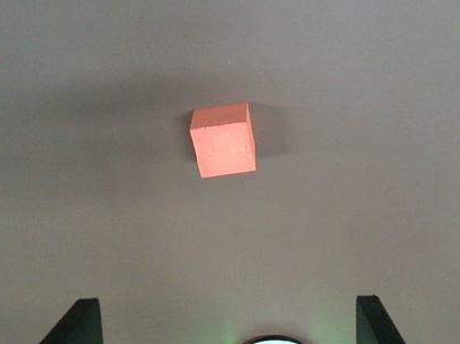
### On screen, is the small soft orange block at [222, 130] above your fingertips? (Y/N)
Y.

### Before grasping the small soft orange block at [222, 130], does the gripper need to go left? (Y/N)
Y.

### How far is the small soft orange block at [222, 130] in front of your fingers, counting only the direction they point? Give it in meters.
0.299 m.

